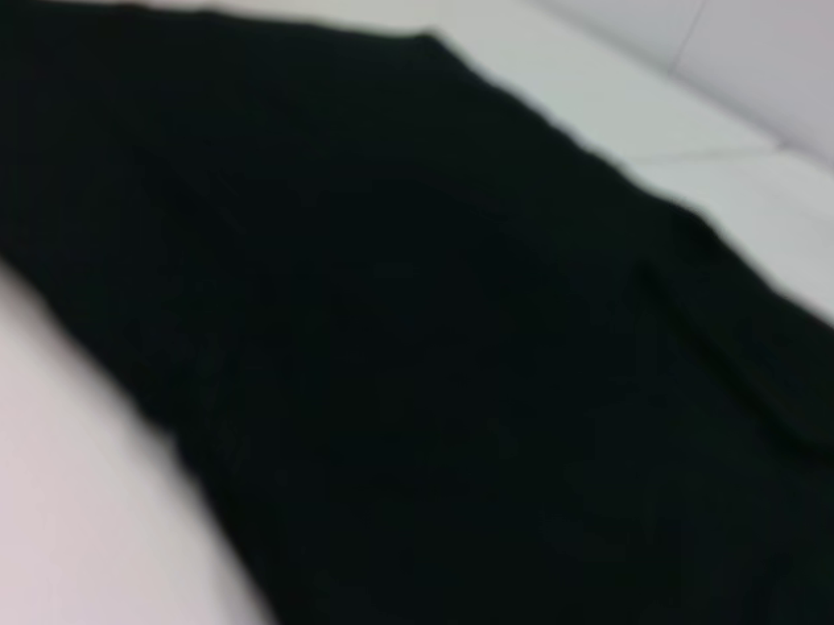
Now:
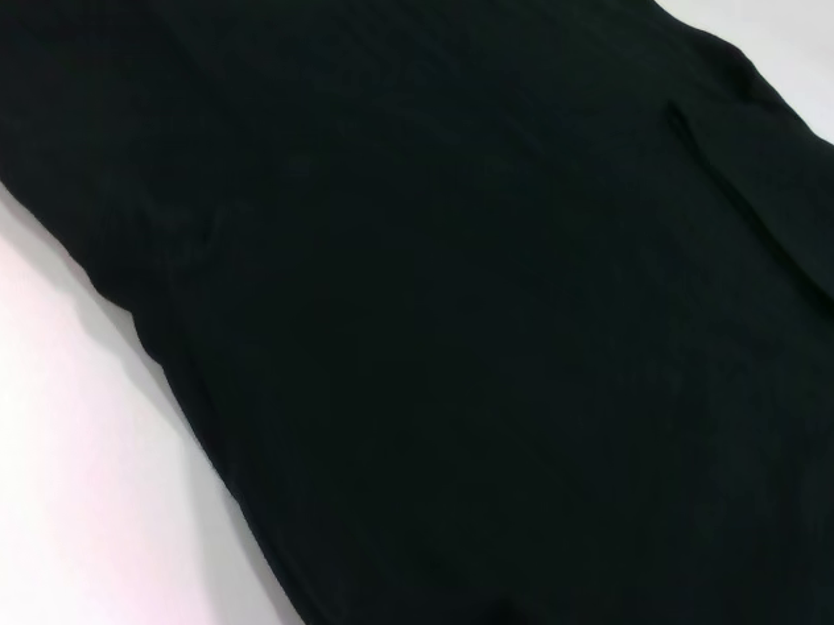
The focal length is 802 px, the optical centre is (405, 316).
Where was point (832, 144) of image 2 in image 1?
[791, 300]
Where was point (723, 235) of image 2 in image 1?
[692, 383]
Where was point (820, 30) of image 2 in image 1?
[780, 196]
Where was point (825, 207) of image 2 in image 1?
[786, 358]
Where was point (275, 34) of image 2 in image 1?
[290, 204]
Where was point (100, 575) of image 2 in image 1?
out of view
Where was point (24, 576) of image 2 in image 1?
out of view
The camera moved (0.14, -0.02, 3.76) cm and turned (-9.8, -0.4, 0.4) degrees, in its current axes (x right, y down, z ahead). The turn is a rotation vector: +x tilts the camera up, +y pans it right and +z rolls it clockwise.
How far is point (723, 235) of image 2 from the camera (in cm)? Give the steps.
Same point in image 1: (692, 383)
Lens distortion: small
With the camera's turn undone = (692, 383) rotated by (9.8, 0.4, -0.4) degrees = (698, 243)
Parallax in x = 698 − 723 = -25 px
Pixels from centre = 698 − 405 = 293 px
Depth = (focal length × move right − pixels from centre × move ahead) ÷ parallax = (802 × 0.14 − 293 × 3.76) ÷ (-25) = (112.28 − 1101.68) ÷ (-25) = -989.4 ÷ (-25) = 39.6 cm
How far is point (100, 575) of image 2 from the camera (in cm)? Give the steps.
Same point in image 1: out of view, so can't triangulate
Depth by eye ≈ 20.0 cm
